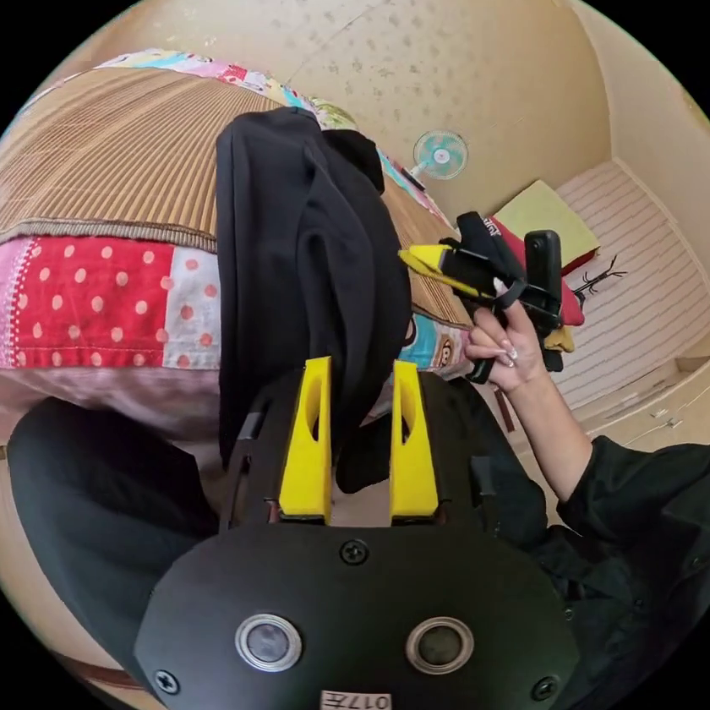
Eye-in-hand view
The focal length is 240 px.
Q1. Tell me how far it is between point x=483, y=204 and point x=454, y=165. I need it in meters.
A1. 1.07

Q2. Tell me how far it is between point x=428, y=326 and point x=574, y=365. I need it in meters.
A2. 2.83

Q3. Tell me how far it is between point x=162, y=357 and point x=455, y=505. I need it in meters.
A3. 0.23

Q4. Point x=496, y=176 — depth, in meters?
A4. 1.89

